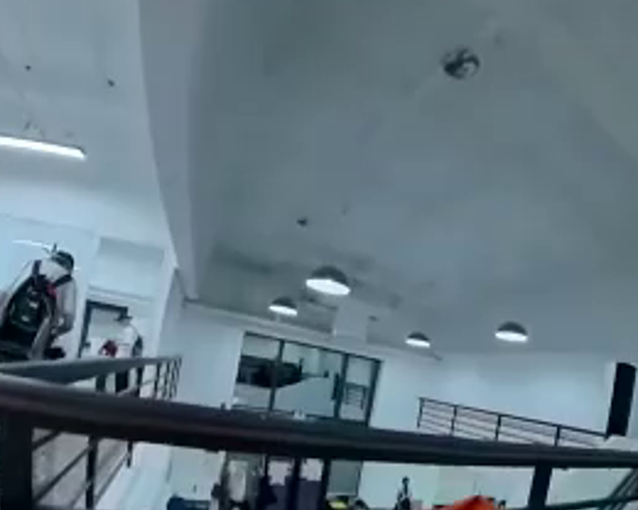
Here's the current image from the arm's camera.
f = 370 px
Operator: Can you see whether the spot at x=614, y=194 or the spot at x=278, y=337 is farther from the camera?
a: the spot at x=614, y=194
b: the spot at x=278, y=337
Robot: b
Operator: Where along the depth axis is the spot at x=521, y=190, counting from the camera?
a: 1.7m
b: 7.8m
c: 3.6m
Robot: c
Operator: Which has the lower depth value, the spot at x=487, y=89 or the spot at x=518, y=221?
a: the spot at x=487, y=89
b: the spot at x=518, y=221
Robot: a
